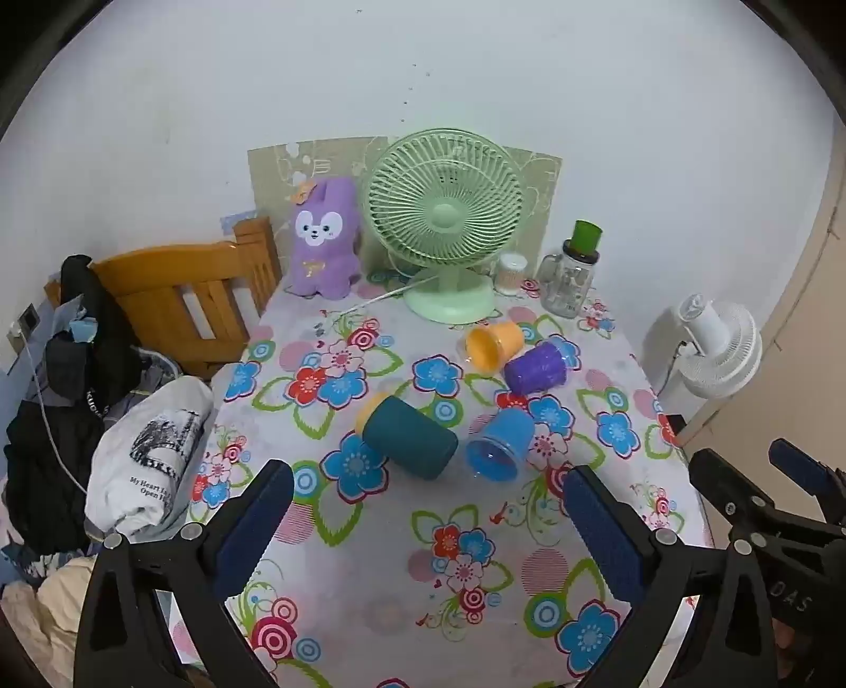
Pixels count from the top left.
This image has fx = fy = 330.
Q: If a crop box centered on the purple cup @ (542, 369) were slid until it was centered on the purple plush rabbit @ (324, 261), would it slide right or left?
A: left
Q: Would the orange cup @ (489, 347) slide through a gap that the green desk fan @ (444, 192) only barely fits through?
A: yes
Q: From the camera's viewpoint, on which side of the purple plush rabbit @ (324, 261) is the purple cup @ (542, 369) not located: right or left?
A: left
